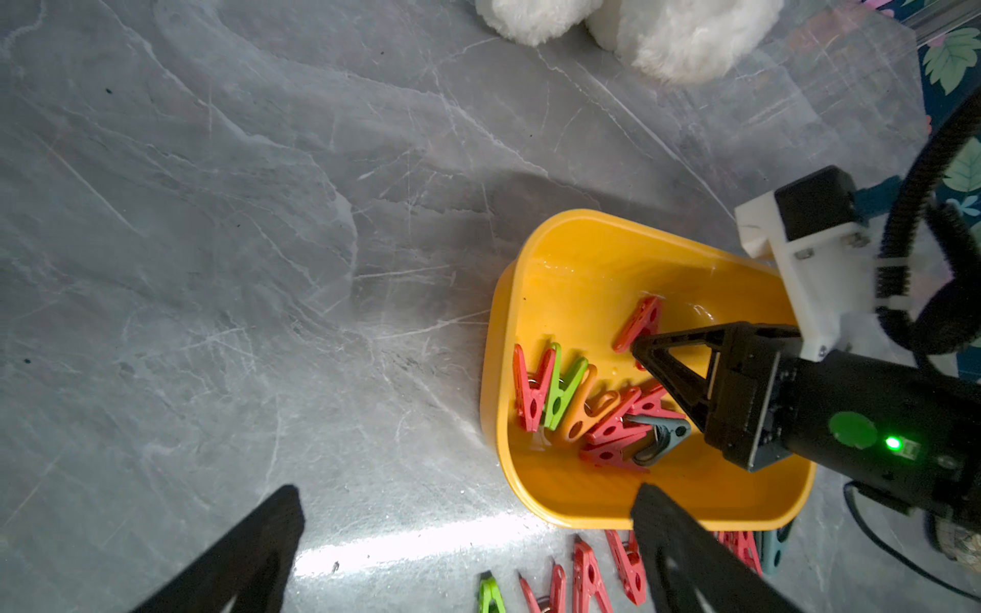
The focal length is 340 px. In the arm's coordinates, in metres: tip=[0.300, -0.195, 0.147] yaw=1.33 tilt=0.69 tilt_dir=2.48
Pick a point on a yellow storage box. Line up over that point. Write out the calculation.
Yellow storage box: pixel (584, 277)
Going straight down, the gripper lands at: (409, 423)
Offset right in the image ≈ 0.131 m
Offset up in the image ≈ 0.097 m
Image right, in the arm's axes = (cos(yaw), sin(yaw)) = (cos(1.33), sin(1.33)) = (0.238, 0.971)
Image up, in the arm's axes = (-sin(yaw), cos(yaw)) = (-0.971, 0.238)
Move = offset right × image right + offset up × image up = 0.131 × (0.238, 0.971) + 0.097 × (-0.971, 0.238) = (-0.063, 0.150) m
Goal = tip + move = (0.300, -0.195) + (-0.063, 0.150) = (0.237, -0.045) m
Distance to move = √((-0.063)² + 0.150²) = 0.163 m
Lined up already (within 0.02 m)? 0.163 ≥ 0.02, so no
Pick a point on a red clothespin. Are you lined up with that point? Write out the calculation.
Red clothespin: pixel (640, 324)
Going straight down, the gripper lands at: (409, 423)
Offset right in the image ≈ 0.177 m
Offset up in the image ≈ 0.063 m
Image right, in the arm's axes = (cos(yaw), sin(yaw)) = (cos(1.33), sin(1.33)) = (0.238, 0.971)
Image up, in the arm's axes = (-sin(yaw), cos(yaw)) = (-0.971, 0.238)
Move = offset right × image right + offset up × image up = 0.177 × (0.238, 0.971) + 0.063 × (-0.971, 0.238) = (-0.019, 0.187) m
Goal = tip + move = (0.300, -0.195) + (-0.019, 0.187) = (0.281, -0.008) m
Distance to move = √((-0.019)² + 0.187²) = 0.188 m
Lined up (within 0.02 m)? 0.188 ≥ 0.02, so no
